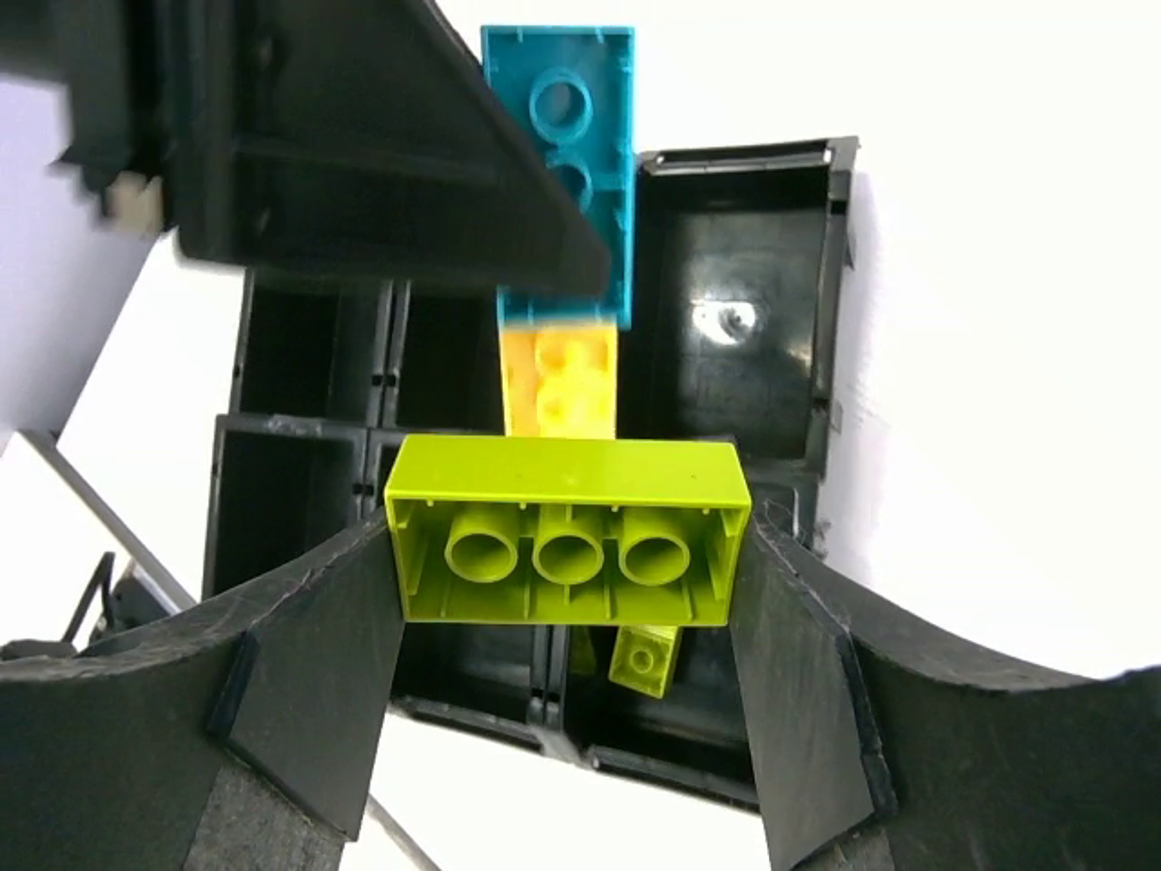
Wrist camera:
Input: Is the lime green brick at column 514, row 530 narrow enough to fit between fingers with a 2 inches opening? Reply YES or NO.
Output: YES
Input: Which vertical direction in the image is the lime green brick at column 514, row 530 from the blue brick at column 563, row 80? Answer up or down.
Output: down
